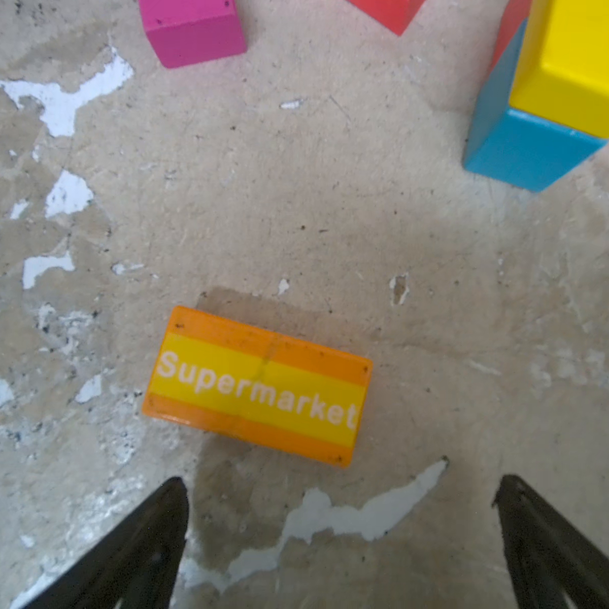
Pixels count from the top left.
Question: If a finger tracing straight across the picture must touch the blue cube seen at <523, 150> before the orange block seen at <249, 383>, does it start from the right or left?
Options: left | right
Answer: right

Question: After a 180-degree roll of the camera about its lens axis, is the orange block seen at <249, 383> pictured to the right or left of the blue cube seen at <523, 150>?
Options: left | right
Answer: right

